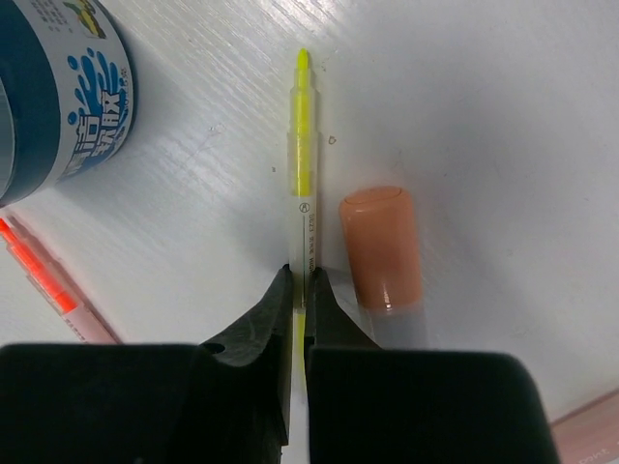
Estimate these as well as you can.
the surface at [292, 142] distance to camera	126 mm
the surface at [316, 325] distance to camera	89 mm
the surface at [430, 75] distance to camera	117 mm
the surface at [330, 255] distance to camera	145 mm
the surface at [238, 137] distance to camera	129 mm
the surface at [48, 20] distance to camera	90 mm
